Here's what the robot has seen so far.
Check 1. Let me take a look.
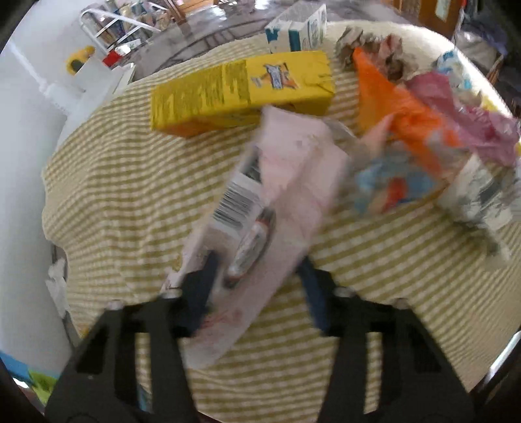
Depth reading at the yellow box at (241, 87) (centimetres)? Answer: 11.4 cm.
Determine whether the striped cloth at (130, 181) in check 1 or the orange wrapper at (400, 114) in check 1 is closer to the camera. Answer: The orange wrapper.
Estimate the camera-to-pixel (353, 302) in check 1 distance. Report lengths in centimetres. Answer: 6.9 cm.
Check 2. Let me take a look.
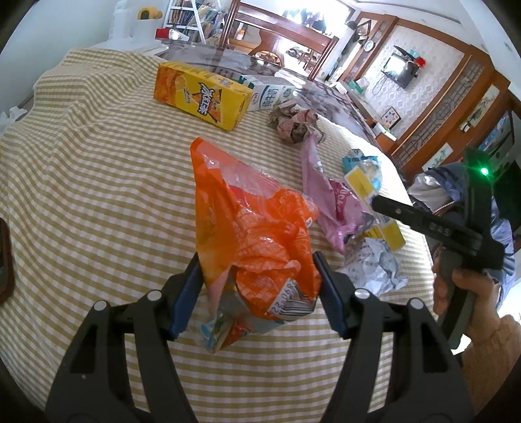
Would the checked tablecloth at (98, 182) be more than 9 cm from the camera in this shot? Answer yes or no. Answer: Yes.
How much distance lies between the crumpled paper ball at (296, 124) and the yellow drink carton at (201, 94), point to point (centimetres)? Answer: 12.8 cm.
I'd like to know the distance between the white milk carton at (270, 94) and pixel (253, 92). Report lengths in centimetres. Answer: 3.9 cm.
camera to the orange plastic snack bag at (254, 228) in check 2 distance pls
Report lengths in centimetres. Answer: 9.2 cm.
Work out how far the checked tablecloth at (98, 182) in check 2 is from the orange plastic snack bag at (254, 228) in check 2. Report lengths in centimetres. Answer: 16.0 cm.
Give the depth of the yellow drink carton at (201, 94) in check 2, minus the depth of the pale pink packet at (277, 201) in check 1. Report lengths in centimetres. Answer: 11.7 cm.
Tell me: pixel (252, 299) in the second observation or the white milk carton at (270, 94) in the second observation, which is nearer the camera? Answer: Pixel (252, 299) in the second observation.
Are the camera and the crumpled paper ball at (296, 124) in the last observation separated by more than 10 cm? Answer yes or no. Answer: Yes.
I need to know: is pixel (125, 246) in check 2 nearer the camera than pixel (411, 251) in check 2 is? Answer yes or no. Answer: Yes.
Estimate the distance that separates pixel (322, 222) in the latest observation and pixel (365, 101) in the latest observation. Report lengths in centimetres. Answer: 362.5 cm.
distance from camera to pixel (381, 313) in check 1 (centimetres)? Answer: 6.2 cm.
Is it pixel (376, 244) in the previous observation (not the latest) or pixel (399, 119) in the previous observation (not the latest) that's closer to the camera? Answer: Pixel (399, 119) in the previous observation (not the latest).
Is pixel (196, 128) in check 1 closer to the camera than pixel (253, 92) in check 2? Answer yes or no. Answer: Yes.
